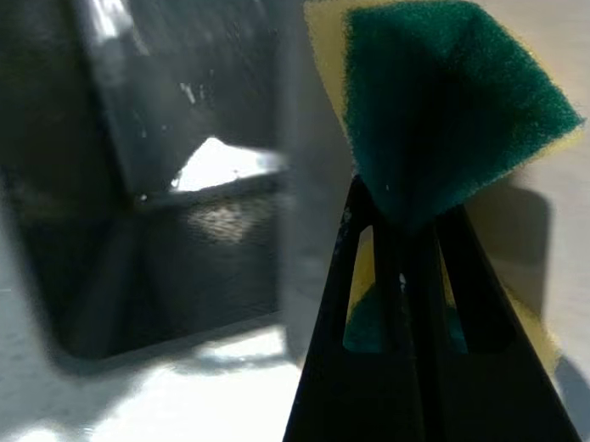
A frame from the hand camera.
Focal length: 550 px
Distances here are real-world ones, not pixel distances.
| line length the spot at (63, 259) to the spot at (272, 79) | 8.9 inches |
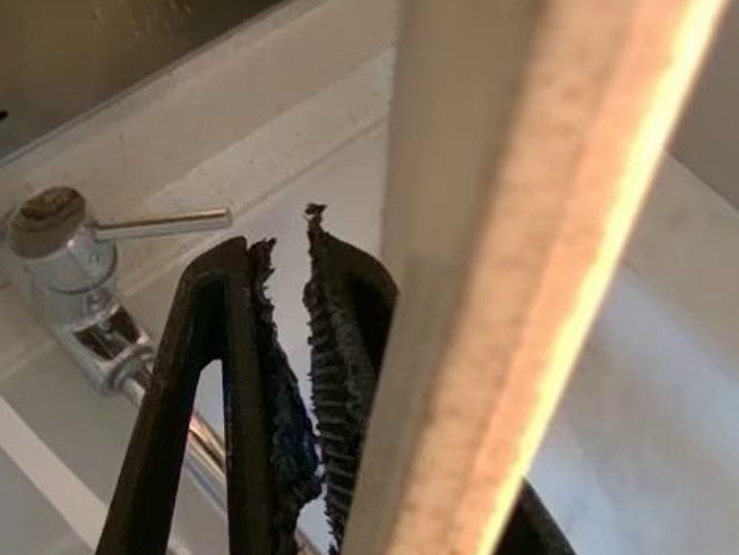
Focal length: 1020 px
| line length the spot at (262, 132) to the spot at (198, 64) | 3.9 inches |
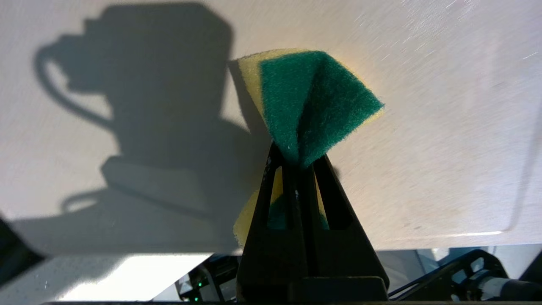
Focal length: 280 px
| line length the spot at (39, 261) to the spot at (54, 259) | 0.5 inches |
